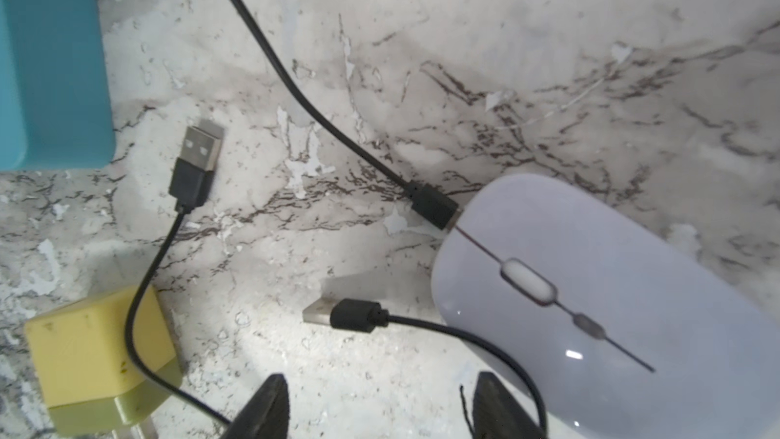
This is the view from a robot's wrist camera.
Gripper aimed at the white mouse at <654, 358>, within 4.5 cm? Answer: no
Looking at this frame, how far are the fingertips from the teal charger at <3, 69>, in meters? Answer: 0.147 m
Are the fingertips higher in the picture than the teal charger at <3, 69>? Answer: no
